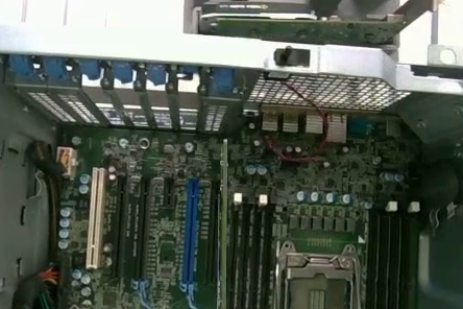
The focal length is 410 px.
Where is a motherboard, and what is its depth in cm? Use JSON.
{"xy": [267, 241], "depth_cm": 36.5}
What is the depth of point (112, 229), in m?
0.362
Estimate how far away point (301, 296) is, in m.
0.363
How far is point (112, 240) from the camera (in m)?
0.362
